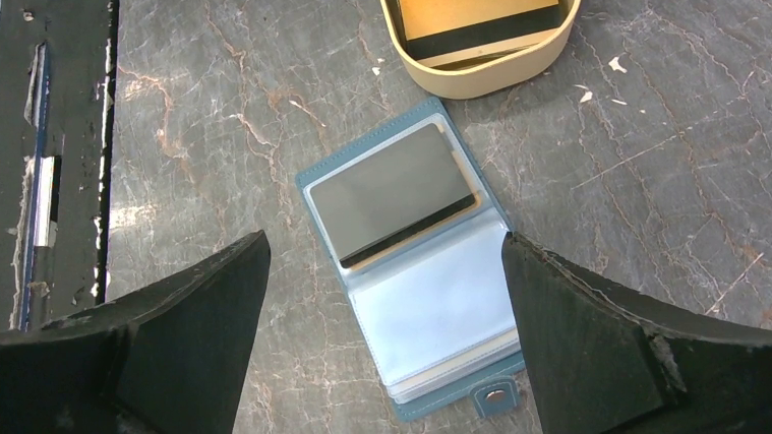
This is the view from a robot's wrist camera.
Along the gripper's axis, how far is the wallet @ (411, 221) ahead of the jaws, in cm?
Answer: about 6.2 cm
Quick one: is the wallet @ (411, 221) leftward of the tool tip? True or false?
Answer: false
